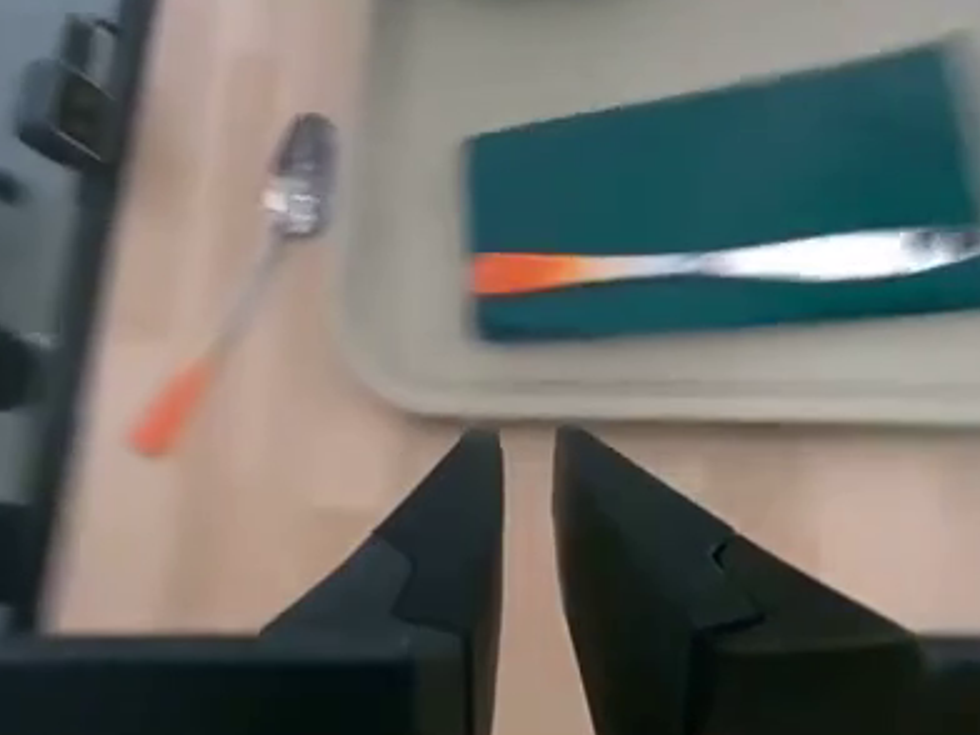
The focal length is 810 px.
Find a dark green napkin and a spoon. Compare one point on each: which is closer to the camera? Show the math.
Dark green napkin: at (813, 153), depth ≈ 38.7 cm
Spoon: at (296, 201), depth ≈ 44.7 cm
Comparison: 38.7 < 44.7
Answer: dark green napkin
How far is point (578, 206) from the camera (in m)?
0.41
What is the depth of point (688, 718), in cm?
6.6
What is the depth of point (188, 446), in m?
0.43
